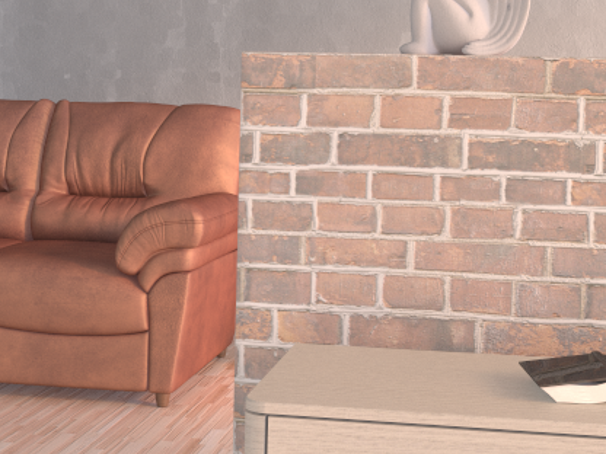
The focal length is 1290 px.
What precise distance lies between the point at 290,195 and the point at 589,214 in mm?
458

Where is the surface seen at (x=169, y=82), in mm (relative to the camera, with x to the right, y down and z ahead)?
(-601, -654, 5787)

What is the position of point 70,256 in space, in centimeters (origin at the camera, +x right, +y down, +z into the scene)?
(-76, 10, 423)

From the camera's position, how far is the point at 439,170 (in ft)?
6.52

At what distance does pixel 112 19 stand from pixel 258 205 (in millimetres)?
3953

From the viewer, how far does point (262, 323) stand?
2.05 metres

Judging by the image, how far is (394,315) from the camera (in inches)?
79.4

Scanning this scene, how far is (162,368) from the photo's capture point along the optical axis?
13.4 ft

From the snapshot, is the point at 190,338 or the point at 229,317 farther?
the point at 229,317

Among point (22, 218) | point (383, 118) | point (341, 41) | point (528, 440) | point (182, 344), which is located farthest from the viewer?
point (341, 41)

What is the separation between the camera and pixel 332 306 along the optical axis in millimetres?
2033

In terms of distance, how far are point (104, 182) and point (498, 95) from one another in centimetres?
303

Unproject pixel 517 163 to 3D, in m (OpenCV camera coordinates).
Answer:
(0.33, -0.10, 1.97)

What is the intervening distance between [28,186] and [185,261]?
41.6 inches

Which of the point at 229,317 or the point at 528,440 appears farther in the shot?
the point at 229,317

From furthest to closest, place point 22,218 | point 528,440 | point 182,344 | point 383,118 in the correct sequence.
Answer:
point 22,218 → point 182,344 → point 383,118 → point 528,440

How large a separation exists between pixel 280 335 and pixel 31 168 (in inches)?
117

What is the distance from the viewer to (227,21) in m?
5.72

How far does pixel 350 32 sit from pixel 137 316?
206 centimetres

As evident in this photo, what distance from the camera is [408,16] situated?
5587mm

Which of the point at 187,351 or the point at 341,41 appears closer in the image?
the point at 187,351

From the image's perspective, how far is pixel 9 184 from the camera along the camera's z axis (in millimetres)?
4842

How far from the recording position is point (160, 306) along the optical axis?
13.4 ft
